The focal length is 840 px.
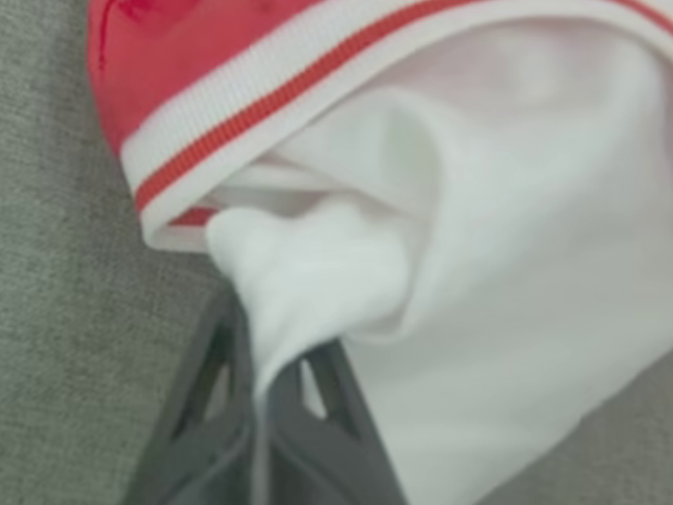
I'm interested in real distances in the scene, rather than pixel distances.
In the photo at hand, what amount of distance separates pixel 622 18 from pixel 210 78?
5.9 centimetres

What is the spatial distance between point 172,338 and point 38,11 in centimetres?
6.9

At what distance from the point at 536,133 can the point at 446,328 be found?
3.0 cm

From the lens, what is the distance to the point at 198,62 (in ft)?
0.420

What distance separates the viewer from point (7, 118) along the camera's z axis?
15.0 centimetres

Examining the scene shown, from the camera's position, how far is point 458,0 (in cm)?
11.9

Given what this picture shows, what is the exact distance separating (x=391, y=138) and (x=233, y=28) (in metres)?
0.033

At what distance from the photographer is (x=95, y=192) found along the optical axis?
0.506 feet

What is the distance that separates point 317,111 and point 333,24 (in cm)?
1.3

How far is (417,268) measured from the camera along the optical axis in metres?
0.108

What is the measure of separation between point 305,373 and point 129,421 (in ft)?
0.210

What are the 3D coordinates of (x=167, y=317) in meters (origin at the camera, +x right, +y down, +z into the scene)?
(-0.031, 0.012, 0.154)

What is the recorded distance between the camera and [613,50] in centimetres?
12.4

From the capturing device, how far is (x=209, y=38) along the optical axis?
0.130 metres

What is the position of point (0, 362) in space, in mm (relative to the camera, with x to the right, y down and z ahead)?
(-56, 18, 136)

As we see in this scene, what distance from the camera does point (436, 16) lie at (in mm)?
118

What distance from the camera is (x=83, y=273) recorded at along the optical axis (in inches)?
5.83

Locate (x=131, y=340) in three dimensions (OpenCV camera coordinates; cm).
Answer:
(-3.7, 1.6, 14.9)
